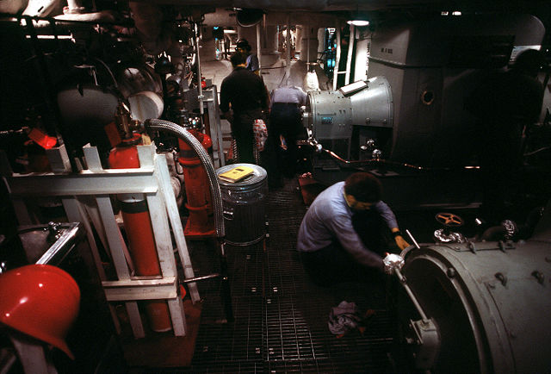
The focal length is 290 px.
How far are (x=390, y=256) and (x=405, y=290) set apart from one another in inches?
11.6

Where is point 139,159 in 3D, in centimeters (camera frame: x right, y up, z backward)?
(-114, 23, -244)

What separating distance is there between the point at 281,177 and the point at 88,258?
465 cm

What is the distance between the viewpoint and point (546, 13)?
561 cm

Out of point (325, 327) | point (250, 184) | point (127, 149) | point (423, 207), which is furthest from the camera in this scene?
point (423, 207)

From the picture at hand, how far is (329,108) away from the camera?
4.92 meters

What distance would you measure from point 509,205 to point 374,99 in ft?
8.88

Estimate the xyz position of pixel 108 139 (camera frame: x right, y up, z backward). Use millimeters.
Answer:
(-1549, 442, -2695)

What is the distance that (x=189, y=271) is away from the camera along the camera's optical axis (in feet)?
10.2

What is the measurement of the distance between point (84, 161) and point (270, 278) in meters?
2.41

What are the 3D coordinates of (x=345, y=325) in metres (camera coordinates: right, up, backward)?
(0.73, -1.43, -3.01)

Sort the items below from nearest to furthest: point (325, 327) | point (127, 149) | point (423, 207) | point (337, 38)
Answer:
point (127, 149) < point (325, 327) < point (423, 207) < point (337, 38)

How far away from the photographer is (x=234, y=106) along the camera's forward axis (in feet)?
18.1

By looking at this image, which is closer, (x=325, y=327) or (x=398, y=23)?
(x=325, y=327)

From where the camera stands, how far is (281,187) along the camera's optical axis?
5.87 meters

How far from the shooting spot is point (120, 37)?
3463 millimetres

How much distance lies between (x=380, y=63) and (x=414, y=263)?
4.10m

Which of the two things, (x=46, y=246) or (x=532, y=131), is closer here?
(x=46, y=246)

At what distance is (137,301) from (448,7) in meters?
5.43

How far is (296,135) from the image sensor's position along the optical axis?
5.93 metres

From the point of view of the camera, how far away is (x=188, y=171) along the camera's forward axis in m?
4.07

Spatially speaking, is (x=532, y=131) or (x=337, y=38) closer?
(x=532, y=131)

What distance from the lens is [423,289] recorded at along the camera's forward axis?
2.10 metres
